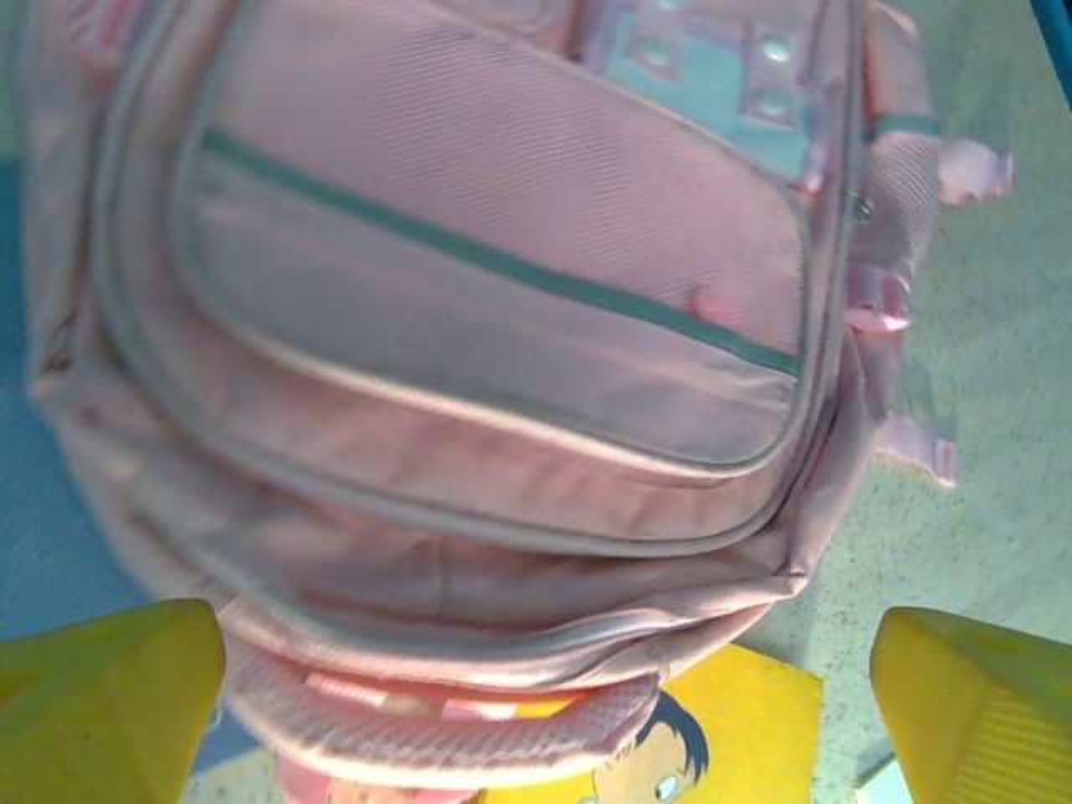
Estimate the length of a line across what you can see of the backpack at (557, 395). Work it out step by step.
True span ≈ 29.6 cm
Opposite edges: (32, 395), (890, 395)
Span in pixels = 890 − 32 = 858 px
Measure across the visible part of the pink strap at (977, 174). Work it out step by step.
True span ≈ 3.0 cm
Opposite edges: (977, 143), (977, 200)
Span in pixels = 200 − 143 = 57 px
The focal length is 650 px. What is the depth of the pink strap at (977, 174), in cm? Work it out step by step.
Distance = focal length × true span / span in pixels = 650 × 3.0 / 57 = 34.2 cm
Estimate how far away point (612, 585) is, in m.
0.206
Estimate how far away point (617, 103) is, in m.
0.251
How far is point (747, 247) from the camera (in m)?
0.255
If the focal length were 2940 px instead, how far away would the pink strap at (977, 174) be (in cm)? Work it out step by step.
Distance = focal length × true span / span in pixels = 2940 × 3.0 / 57 = 154.7 cm
